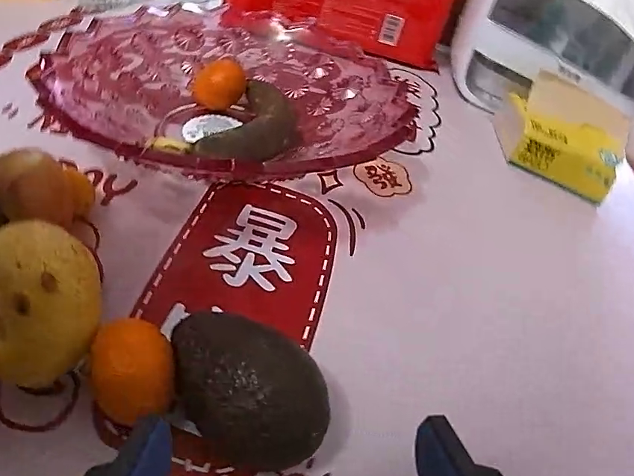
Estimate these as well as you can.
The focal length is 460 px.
Does the right half of the photo contain less or more of the orange located at <131, 366> than the left half?
1. less
2. more
1
To switch this shot from landscape to portrait, suppose you rotate it a quarter turn to the left, counterclockwise. Would the orange located at <131, 366> then sit above or below the avocado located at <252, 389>?
1. above
2. below
2
